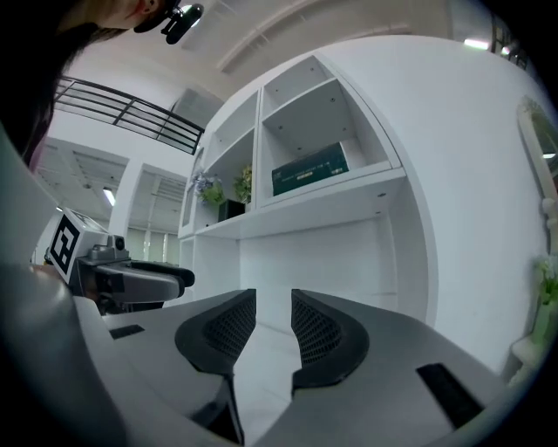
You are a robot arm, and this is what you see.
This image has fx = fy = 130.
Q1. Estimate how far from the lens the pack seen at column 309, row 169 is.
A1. about 239 mm

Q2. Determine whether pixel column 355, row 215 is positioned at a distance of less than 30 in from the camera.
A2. yes

